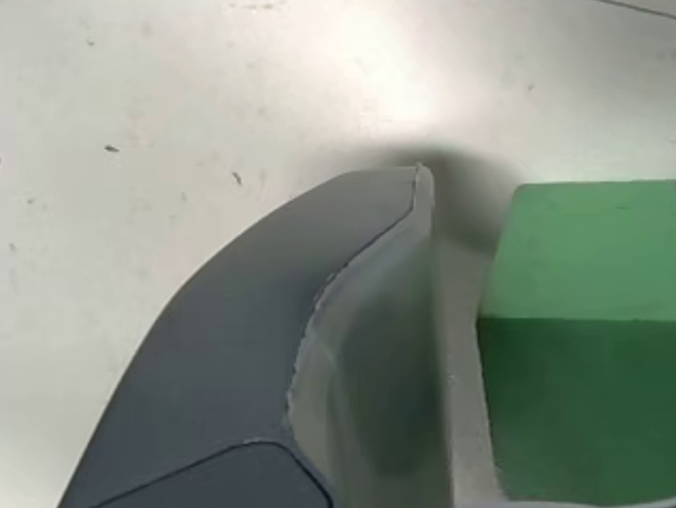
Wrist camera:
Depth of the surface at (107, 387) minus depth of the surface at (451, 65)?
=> About 0.079 m further away.
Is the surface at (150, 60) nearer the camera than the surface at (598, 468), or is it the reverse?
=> The surface at (598, 468) is nearer.
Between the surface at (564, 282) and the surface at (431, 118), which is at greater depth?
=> It's the surface at (431, 118).
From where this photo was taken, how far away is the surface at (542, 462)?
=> Looks like 0.130 m.
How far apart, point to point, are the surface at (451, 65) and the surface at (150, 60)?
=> Just about 0.058 m.
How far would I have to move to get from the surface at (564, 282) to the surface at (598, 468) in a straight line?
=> The distance is about 0.030 m.
